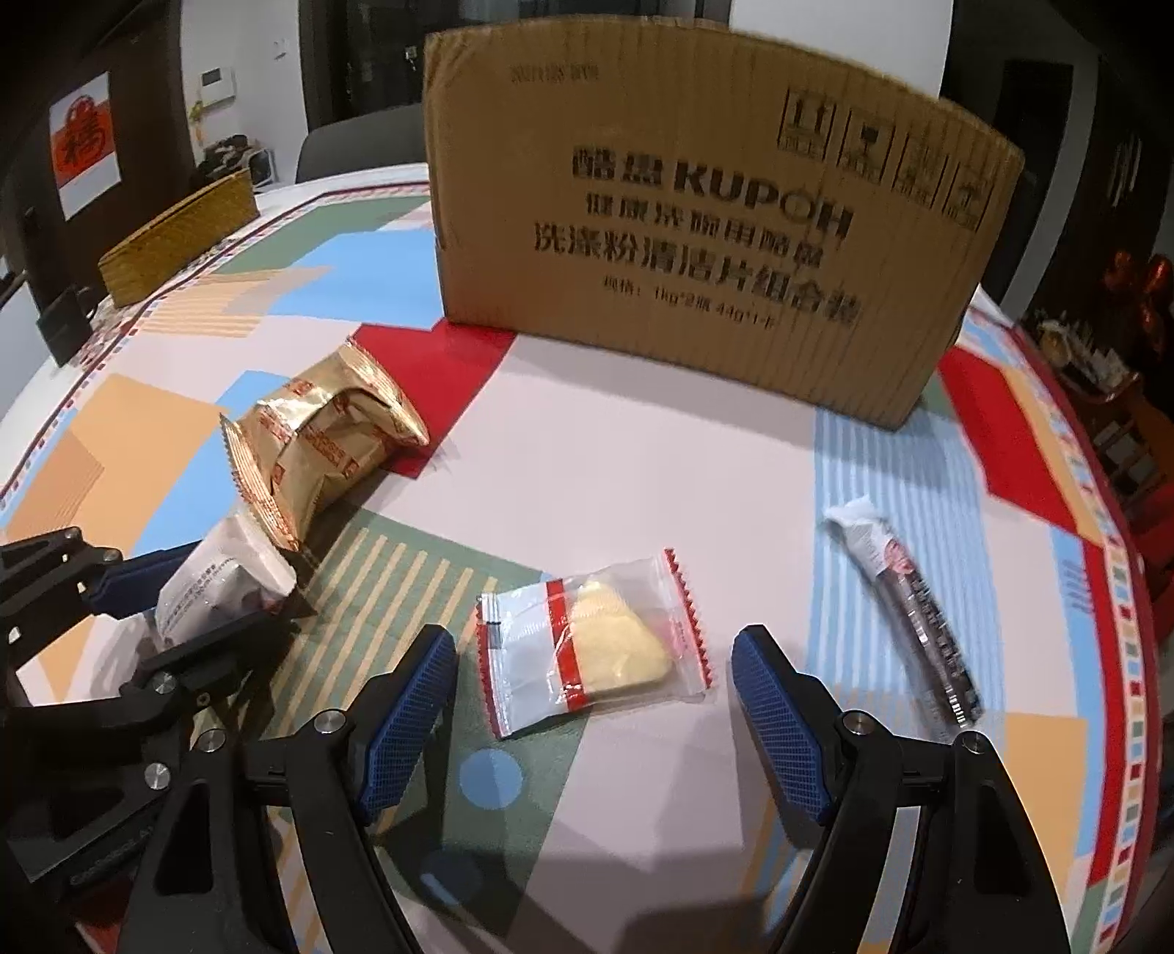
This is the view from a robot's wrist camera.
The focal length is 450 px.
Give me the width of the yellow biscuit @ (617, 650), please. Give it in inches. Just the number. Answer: 0.8
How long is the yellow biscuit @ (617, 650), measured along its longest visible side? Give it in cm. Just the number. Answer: 3.0
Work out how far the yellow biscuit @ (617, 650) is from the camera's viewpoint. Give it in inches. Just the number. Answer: 4.5
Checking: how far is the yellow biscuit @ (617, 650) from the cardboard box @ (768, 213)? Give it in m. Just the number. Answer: 0.152
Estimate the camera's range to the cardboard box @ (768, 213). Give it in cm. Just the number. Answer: 12.7
